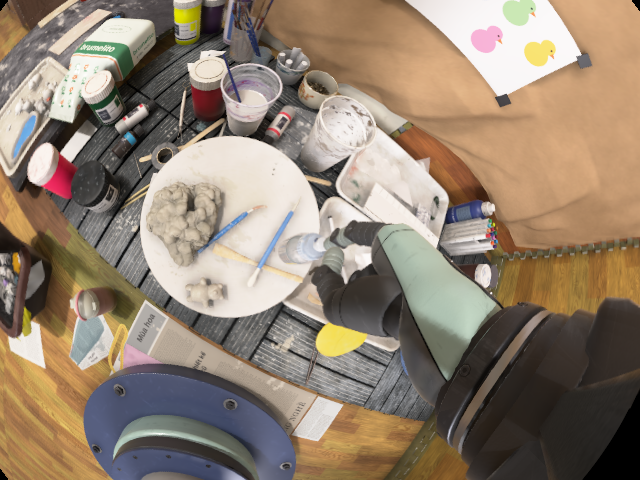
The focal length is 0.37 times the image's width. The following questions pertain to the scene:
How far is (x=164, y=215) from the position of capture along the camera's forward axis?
0.266 metres

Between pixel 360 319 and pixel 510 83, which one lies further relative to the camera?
pixel 510 83

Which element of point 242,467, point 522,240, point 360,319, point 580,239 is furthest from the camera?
point 522,240

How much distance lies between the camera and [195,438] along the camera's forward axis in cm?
25.4

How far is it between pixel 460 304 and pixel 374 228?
0.291 ft

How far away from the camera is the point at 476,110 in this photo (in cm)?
35.3

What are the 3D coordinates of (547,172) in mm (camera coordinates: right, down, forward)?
(507, -151, 339)

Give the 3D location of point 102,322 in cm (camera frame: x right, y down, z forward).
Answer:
(-41.3, 15.7, 29.6)

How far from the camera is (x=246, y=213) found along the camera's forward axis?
33.5 cm

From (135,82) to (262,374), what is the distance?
2.278ft

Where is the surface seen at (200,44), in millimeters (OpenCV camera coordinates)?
(-302, -494, 400)

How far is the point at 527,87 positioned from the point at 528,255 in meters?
0.591

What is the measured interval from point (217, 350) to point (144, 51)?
0.645 meters

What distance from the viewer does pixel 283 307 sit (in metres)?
0.424

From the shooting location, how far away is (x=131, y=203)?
33.1cm

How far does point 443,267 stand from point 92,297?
43.0 centimetres

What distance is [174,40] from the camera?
0.387 m

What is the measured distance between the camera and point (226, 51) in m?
0.423

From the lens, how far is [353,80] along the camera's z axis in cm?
48.2

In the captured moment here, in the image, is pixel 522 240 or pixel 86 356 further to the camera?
pixel 522 240

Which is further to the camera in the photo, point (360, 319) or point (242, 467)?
point (242, 467)

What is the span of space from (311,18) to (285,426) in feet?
2.978

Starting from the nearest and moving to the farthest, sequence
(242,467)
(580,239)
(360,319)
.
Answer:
(360,319) → (242,467) → (580,239)
